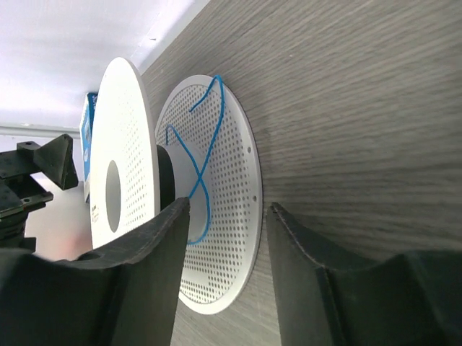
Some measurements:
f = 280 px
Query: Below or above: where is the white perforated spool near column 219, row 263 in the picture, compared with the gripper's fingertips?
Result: below
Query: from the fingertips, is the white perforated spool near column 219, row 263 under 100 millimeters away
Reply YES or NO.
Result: YES
